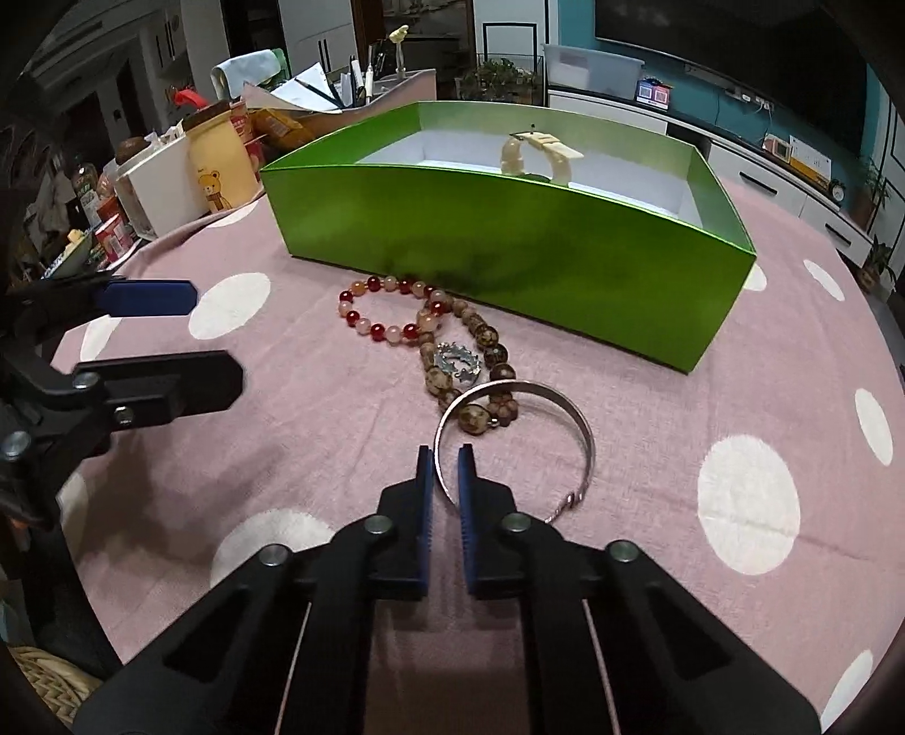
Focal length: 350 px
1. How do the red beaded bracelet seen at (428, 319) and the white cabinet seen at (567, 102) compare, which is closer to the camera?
the red beaded bracelet
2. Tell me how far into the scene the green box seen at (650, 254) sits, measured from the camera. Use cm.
11.5 cm
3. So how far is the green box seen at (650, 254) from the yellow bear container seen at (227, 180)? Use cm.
42.0 cm
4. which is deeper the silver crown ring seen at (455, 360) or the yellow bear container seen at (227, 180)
the yellow bear container
